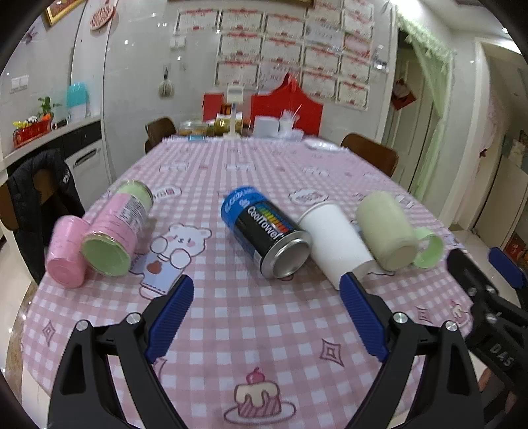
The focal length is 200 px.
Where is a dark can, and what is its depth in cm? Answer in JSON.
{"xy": [277, 245], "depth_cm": 18.7}
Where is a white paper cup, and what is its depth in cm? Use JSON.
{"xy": [340, 252], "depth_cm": 19.9}
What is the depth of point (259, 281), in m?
0.219
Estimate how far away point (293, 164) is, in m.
0.568
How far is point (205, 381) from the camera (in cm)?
12.0
